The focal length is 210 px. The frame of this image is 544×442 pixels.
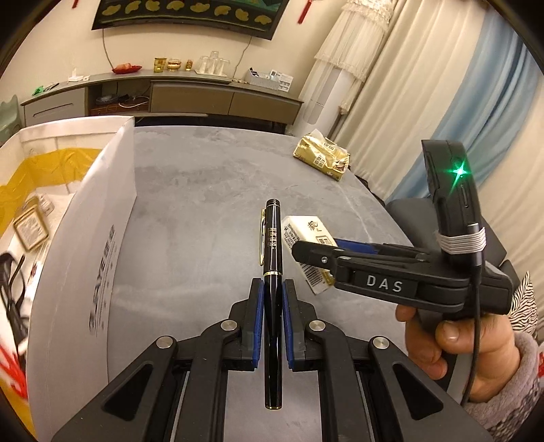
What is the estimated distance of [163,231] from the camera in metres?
0.229

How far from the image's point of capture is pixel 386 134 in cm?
135.6

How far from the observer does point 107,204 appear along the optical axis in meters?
0.143

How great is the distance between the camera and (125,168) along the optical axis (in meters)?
0.180

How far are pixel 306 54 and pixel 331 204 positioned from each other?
1.841 m

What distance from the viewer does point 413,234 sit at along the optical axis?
678 mm

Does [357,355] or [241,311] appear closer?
[357,355]

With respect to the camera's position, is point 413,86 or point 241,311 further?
point 413,86

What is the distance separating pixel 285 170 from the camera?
42.6 centimetres

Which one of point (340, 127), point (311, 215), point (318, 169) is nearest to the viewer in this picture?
point (311, 215)

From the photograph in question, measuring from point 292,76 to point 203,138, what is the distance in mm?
1628

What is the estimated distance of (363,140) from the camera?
1563 mm

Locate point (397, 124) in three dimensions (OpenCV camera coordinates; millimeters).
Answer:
(968, -817, 1252)

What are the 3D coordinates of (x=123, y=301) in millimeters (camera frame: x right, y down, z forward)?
(-144, 69, 158)

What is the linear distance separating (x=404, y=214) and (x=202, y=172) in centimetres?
76.5

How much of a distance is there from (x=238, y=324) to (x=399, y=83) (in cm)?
188.4

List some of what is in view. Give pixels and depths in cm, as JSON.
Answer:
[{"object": "black pen", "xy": [273, 289], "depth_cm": 11.2}]

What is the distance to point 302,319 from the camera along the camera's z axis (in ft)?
0.279
